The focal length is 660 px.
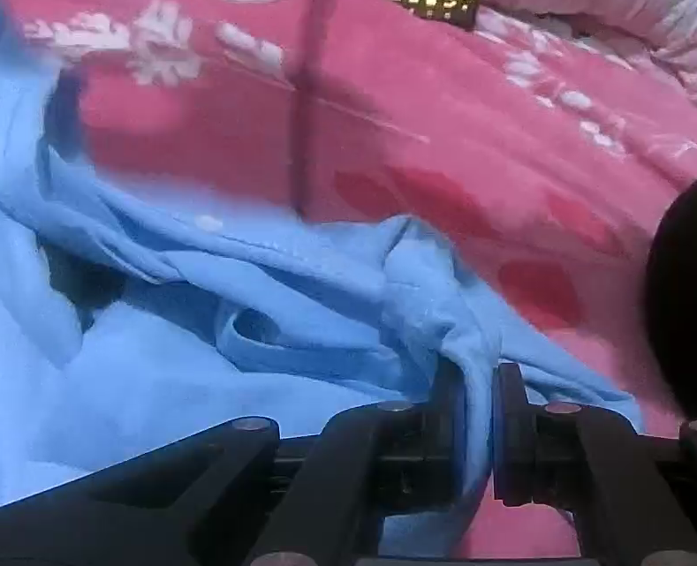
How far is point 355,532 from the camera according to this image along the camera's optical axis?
0.072 m

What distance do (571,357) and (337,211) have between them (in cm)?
12.0

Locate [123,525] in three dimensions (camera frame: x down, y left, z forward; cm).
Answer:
(2.8, 2.7, 7.0)

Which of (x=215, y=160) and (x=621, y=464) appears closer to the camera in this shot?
(x=621, y=464)

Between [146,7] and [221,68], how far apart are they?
0.223ft

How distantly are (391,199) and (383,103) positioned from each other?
78mm

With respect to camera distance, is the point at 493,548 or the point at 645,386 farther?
the point at 645,386

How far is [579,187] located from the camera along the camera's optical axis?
36.9 centimetres

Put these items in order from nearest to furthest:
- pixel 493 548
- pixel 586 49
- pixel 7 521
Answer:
pixel 7 521, pixel 493 548, pixel 586 49

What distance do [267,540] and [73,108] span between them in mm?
260

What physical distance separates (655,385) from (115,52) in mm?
311

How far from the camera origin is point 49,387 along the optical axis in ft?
0.638

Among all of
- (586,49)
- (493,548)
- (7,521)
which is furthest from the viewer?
(586,49)

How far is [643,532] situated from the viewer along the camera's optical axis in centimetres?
6.3

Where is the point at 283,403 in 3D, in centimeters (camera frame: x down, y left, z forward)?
(3.7, 2.1, 20.0)

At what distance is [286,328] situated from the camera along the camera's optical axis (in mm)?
203

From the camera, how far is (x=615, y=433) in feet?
0.295

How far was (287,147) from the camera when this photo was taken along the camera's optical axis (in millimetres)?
312

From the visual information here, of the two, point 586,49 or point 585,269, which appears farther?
point 586,49

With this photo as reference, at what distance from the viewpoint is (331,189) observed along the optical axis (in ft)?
0.996

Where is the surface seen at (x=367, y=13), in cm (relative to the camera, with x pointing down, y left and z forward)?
(-17.6, -0.8, 41.0)

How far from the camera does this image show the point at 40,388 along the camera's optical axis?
0.635 feet
